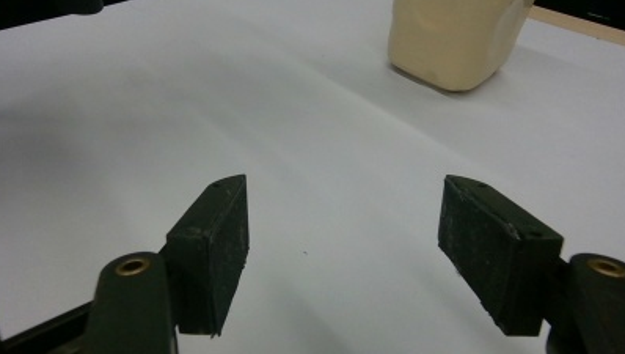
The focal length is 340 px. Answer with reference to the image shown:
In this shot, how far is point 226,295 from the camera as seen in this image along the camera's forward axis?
77 millimetres

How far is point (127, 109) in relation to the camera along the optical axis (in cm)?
25.7

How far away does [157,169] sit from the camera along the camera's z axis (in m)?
0.213

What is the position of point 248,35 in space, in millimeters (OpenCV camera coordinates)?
(-63, -141, 340)

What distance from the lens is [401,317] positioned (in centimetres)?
14.8

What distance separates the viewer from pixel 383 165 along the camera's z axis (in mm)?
212

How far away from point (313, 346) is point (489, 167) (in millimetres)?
150

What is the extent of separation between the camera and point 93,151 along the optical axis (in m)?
0.225

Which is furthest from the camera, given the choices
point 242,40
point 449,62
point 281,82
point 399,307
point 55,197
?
point 242,40

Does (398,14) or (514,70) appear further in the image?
(514,70)

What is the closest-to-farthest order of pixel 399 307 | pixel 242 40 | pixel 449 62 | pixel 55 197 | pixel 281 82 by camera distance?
pixel 399 307 → pixel 55 197 → pixel 449 62 → pixel 281 82 → pixel 242 40

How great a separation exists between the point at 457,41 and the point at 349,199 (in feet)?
0.441

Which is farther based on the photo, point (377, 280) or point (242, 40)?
point (242, 40)

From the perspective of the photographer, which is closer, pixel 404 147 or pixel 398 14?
pixel 404 147

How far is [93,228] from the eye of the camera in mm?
183

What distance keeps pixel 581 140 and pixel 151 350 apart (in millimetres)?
274

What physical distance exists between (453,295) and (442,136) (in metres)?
0.114

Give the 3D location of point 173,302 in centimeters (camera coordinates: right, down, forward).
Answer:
(-2.6, 2.3, 6.4)

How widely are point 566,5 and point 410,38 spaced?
1720 mm

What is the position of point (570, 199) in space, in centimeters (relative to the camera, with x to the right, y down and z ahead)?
(14.7, 1.3, 19.2)

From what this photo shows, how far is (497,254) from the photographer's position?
0.074 meters

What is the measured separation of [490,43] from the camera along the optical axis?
0.231 m
